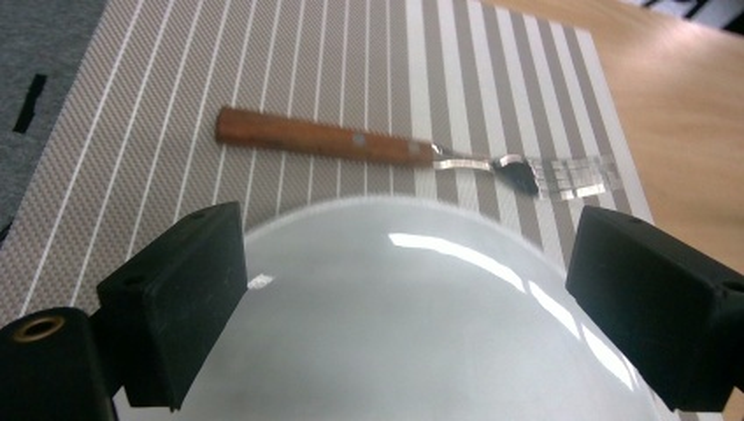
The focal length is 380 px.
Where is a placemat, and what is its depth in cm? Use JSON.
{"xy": [132, 113], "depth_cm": 16.2}
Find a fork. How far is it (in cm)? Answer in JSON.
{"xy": [395, 151], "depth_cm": 18.4}
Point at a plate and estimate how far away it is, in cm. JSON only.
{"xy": [413, 323], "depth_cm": 15.4}
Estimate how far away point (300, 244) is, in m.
0.145
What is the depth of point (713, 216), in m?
0.240
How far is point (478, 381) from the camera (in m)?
0.152
